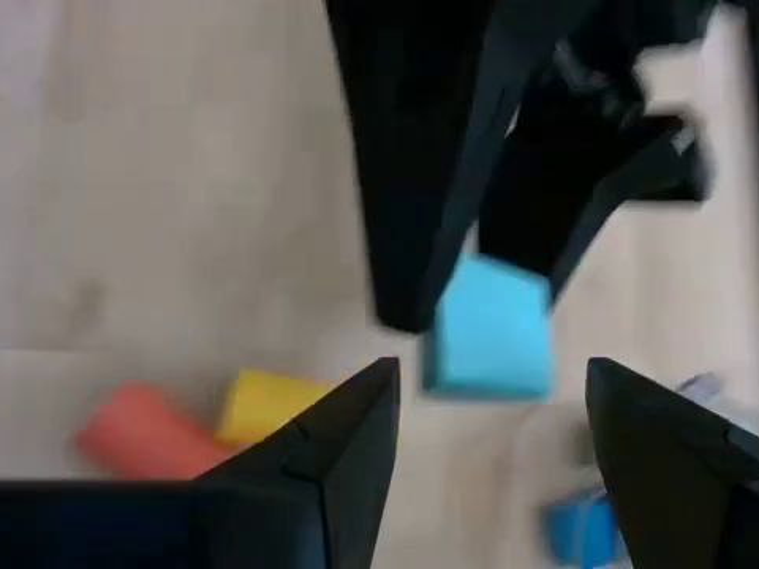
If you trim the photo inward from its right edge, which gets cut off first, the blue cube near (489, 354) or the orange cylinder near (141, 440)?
the blue cube
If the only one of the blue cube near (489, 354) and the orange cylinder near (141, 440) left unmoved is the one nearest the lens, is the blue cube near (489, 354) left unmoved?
yes
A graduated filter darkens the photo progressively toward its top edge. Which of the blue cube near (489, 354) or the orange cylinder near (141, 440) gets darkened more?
the blue cube
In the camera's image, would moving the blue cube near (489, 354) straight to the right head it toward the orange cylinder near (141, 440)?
no
